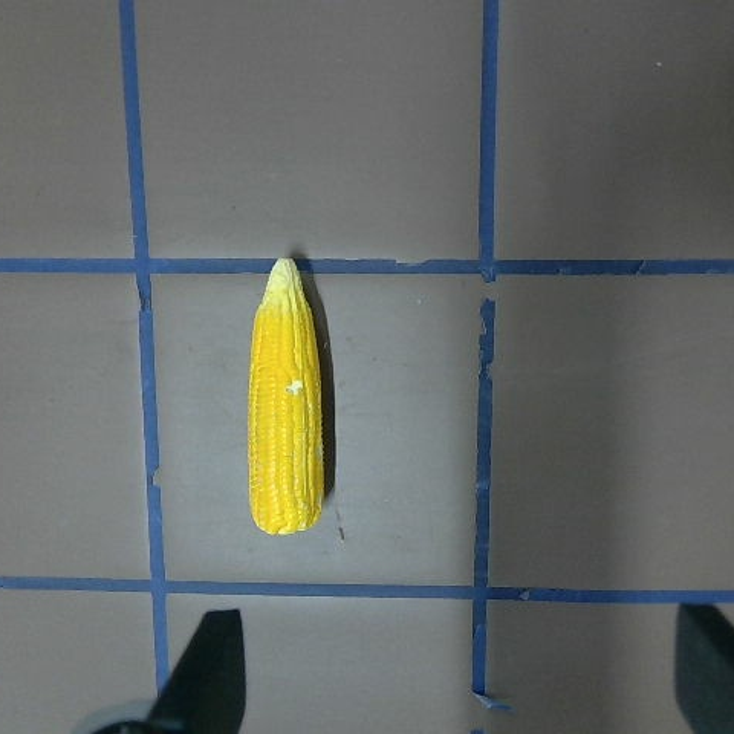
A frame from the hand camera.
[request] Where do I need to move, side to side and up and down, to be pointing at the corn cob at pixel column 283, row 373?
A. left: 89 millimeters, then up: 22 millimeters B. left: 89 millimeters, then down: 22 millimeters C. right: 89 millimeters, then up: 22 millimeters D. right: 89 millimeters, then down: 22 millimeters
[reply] A
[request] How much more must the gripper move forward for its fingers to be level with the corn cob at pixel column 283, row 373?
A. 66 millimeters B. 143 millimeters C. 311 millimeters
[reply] C
